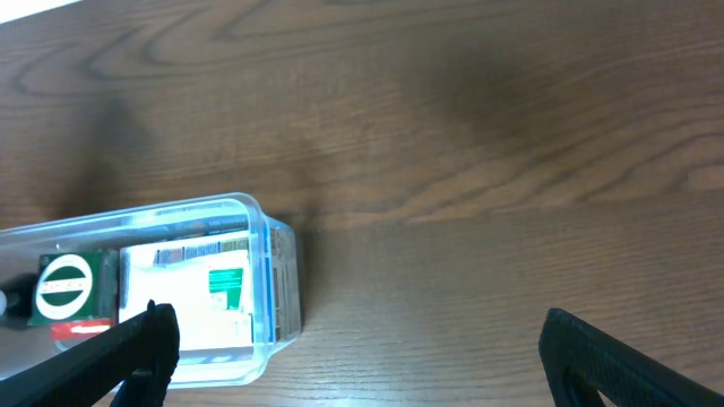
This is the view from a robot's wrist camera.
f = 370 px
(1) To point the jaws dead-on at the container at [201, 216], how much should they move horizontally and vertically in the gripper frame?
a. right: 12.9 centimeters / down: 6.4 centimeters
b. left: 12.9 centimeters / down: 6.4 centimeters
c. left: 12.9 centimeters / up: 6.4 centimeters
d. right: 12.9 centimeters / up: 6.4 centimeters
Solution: b
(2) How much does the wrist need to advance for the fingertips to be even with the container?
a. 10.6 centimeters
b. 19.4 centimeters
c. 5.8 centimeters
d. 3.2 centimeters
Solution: b
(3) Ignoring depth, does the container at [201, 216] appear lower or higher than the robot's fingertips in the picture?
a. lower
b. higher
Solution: b
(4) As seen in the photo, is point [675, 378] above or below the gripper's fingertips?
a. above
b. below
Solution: b
